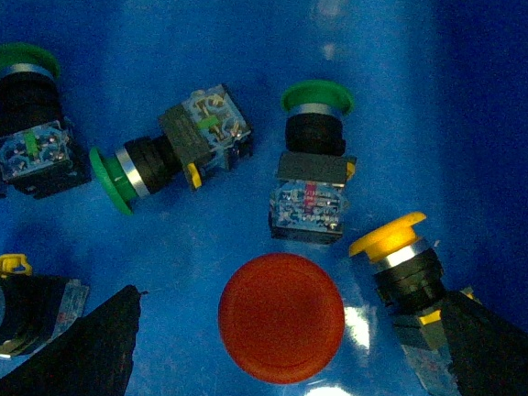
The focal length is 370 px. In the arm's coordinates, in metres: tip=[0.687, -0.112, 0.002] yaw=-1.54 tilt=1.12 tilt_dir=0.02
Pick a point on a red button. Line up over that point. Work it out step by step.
Red button: at (280, 316)
Going straight down, the gripper lands at: (279, 307)
Gap right in the image ≈ 0.000 m
Gap up in the image ≈ -0.002 m
Image right, in the arm's axes = (cos(yaw), sin(yaw)) = (cos(-1.54), sin(-1.54)) = (0.031, -1.000)
Image up, in the arm's axes = (-sin(yaw), cos(yaw)) = (1.000, 0.031)
Move = gap right * image right + gap up * image up = 0.000 * (0.031, -1.000) + (-0.002) * (1.000, 0.031) = (-0.002, 0.000) m
New position = tip + move = (0.687, -0.112) + (-0.002, 0.000) = (0.685, -0.112) m
Distance to move = sqrt((-0.002)^2 + 0.000^2) = 0.002 m
Already lined up (within 0.02 m)? 0.002 < 0.02, so yes
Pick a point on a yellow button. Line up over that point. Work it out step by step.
Yellow button: at (390, 240)
Going straight down, the gripper lands at: (279, 307)
Gap right in the image ≈ 0.053 m
Gap up in the image ≈ 0.043 m
Image right, in the arm's axes = (cos(yaw), sin(yaw)) = (cos(-1.54), sin(-1.54)) = (0.031, -1.000)
Image up, in the arm's axes = (-sin(yaw), cos(yaw)) = (1.000, 0.031)
Move = gap right * image right + gap up * image up = 0.053 * (0.031, -1.000) + 0.043 * (1.000, 0.031) = (0.045, -0.052) m
New position = tip + move = (0.687, -0.112) + (0.045, -0.052) = (0.732, -0.164) m
Distance to move = sqrt(0.045^2 + (-0.052)^2) = 0.069 m
Already lined up (within 0.02 m)? 0.069 >= 0.02, so no
